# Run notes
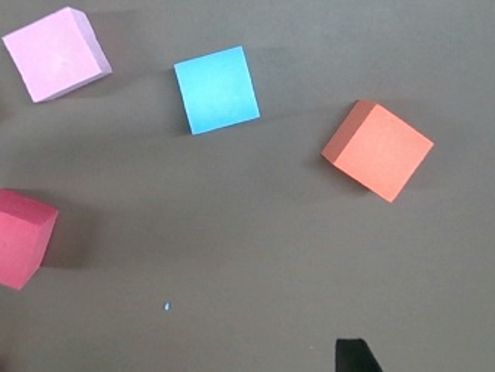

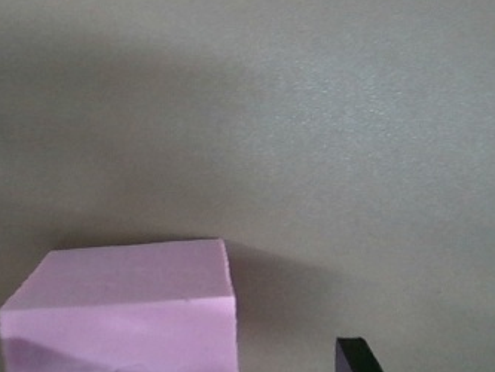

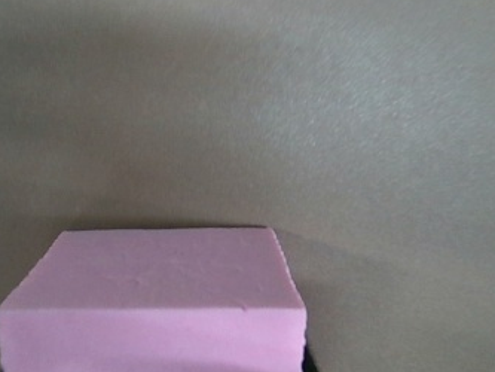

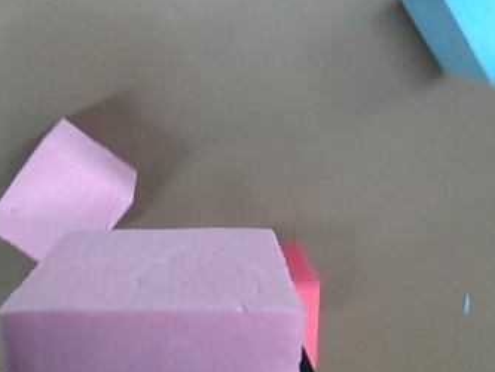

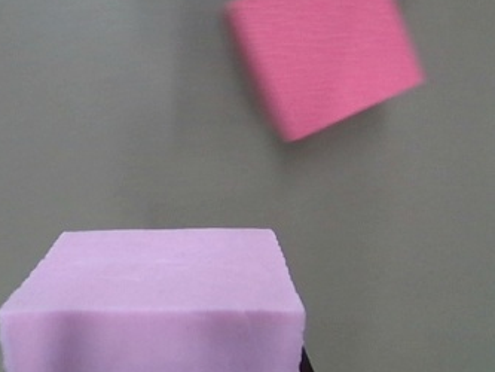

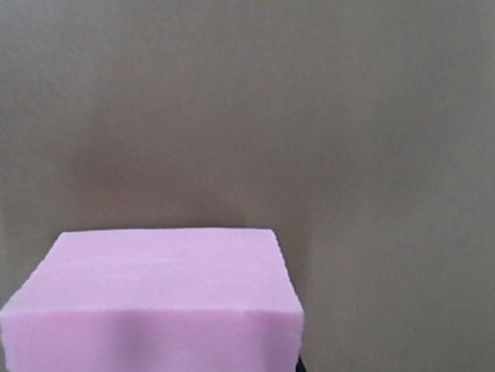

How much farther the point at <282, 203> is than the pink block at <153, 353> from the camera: 5.8 cm.
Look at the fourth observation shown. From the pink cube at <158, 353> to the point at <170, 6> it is 27.0 cm.
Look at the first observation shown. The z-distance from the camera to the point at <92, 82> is 51.7 cm.
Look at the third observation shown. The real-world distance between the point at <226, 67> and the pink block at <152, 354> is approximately 8.4 cm.
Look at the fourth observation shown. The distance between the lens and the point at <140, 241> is 15.5 cm.
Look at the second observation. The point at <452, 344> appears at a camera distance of 22.3 cm.
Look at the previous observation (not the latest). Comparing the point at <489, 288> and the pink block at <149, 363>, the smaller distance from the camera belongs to the pink block at <149, 363>.
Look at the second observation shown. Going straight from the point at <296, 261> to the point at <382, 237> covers 3.2 cm.
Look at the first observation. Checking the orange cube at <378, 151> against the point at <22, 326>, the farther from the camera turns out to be the point at <22, 326>.
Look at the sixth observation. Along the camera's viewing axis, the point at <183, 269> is 13.9 cm out.
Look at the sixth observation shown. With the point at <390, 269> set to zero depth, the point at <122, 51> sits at -2.8 cm.
